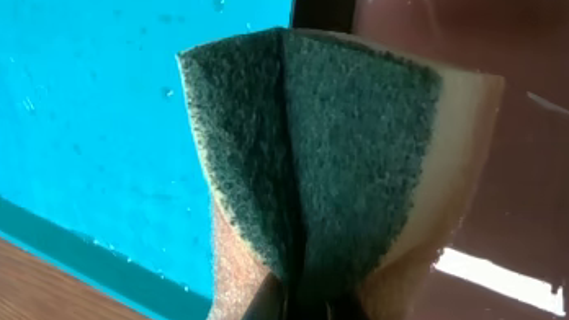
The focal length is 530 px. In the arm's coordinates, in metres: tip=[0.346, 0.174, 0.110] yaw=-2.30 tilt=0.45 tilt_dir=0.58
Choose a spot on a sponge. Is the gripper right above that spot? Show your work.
Sponge: at (344, 126)
Going straight down, the gripper lands at: (438, 114)
Error right in the picture ~ 0.005 m (measured parallel to the ground, though from here the point appears left of the landing spot)
Error up in the picture ~ 0.031 m (measured parallel to the ground, though from here the point appears below the landing spot)
Picture right, in the arm's axes = (cos(yaw), sin(yaw)) = (cos(-2.30), sin(-2.30)) = (-0.666, -0.746)
Picture up, in the arm's axes = (-sin(yaw), cos(yaw)) = (0.746, -0.666)
Move = error right * picture right + error up * picture up = 0.005 * (-0.666, -0.746) + 0.031 * (0.746, -0.666) = (0.020, -0.024) m
Goal = tip + move = (0.346, 0.174) + (0.020, -0.024) = (0.366, 0.150) m
Distance to move = sqrt(0.020**2 + (-0.024)**2) = 0.031 m
Lined up (within 0.02 m)? 0.031 >= 0.02, so no
